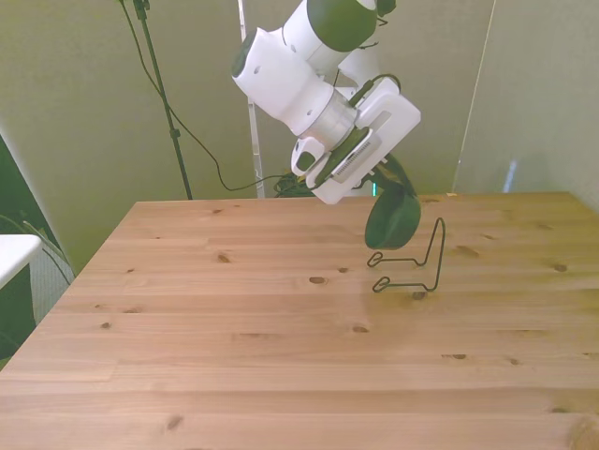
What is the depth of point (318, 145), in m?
0.526
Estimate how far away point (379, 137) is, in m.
0.541
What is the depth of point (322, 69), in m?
0.535
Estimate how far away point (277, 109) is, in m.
0.497
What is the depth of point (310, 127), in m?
0.507
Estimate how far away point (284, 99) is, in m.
0.485
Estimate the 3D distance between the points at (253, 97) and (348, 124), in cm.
13.5
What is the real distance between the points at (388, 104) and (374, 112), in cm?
2.2
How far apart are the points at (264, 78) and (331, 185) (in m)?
0.195
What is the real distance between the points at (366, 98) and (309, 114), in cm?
9.0
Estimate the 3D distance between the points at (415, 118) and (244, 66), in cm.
24.5
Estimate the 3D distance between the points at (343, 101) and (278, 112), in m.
0.091
